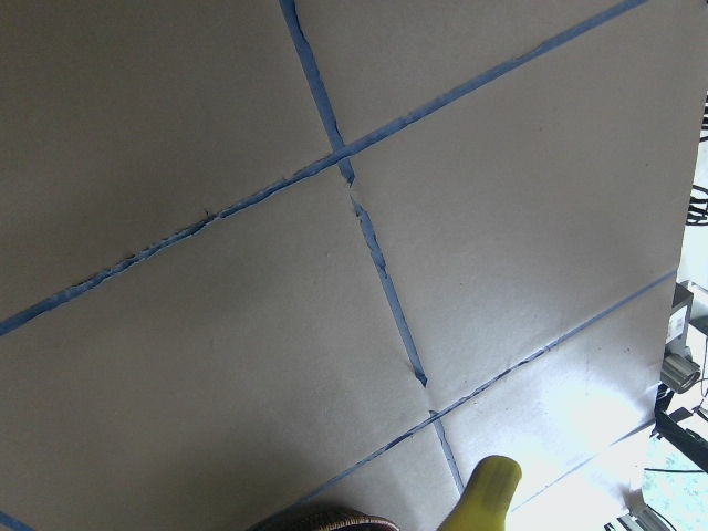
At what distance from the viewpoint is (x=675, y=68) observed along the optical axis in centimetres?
50.5

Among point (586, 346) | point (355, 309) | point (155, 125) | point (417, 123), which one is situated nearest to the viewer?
point (155, 125)

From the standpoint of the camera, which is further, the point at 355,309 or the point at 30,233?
the point at 355,309

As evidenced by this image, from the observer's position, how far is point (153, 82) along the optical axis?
31.8 centimetres

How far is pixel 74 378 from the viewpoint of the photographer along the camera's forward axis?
403 millimetres

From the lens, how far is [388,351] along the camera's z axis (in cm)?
54.6

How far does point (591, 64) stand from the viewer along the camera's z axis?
457mm

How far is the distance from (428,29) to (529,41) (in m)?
0.10

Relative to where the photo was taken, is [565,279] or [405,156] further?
[565,279]

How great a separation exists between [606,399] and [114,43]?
849 millimetres

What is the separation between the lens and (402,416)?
2.033ft

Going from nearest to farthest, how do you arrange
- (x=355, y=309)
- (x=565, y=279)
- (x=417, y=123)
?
1. (x=417, y=123)
2. (x=355, y=309)
3. (x=565, y=279)

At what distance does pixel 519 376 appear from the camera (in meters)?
0.69

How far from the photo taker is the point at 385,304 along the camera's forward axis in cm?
50.7

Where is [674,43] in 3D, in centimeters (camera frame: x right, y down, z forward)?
(30.4, -21.4, 48.6)

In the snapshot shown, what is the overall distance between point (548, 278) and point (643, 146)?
0.562 ft

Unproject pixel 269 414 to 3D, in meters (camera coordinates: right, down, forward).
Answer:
(-0.086, 0.147, 0.518)

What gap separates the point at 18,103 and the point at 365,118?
225 millimetres

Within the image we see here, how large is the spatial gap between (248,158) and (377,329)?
22.9 cm

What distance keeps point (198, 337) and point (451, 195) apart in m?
0.26

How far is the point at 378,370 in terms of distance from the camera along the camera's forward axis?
557 millimetres

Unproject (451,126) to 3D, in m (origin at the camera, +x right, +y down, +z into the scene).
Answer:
(0.081, -0.119, 0.430)

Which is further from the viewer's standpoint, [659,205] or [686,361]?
[686,361]
